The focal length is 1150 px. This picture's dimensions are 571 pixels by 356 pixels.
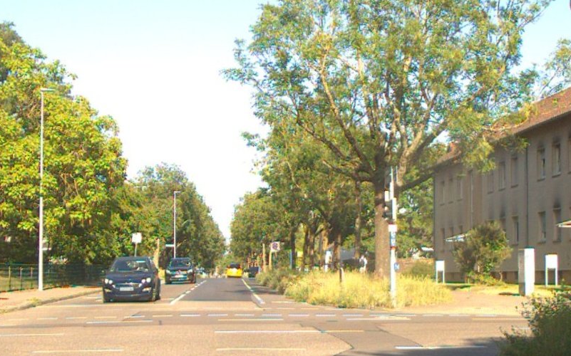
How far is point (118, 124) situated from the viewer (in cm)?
5317

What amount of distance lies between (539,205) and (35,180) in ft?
76.7

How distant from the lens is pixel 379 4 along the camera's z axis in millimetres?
34429

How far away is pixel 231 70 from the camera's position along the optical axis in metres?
39.1

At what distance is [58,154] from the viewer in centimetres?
5528

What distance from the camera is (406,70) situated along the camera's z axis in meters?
40.4

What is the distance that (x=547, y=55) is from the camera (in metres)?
37.4

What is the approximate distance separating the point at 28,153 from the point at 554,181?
77.2ft

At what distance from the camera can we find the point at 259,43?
38.6m

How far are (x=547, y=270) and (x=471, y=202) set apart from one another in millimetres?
18161

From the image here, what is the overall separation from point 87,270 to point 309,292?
34061 millimetres

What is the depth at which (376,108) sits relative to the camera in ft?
129

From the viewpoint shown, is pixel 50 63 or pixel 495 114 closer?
pixel 495 114

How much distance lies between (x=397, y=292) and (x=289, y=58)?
32.6 ft

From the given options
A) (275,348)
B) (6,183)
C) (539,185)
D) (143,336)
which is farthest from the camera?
(539,185)

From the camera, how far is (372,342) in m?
19.7

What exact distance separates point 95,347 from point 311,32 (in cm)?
1975

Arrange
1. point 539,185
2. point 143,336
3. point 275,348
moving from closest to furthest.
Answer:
point 275,348 → point 143,336 → point 539,185

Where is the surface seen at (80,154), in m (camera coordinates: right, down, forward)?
(-9.38, -1.02, 52.83)

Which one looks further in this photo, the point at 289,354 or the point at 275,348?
the point at 275,348

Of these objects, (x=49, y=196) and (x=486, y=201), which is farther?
(x=486, y=201)

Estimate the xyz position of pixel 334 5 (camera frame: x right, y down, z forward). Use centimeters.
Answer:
(153, -511, 3625)

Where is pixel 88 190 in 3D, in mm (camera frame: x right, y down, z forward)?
(-9793, 577, 56971)
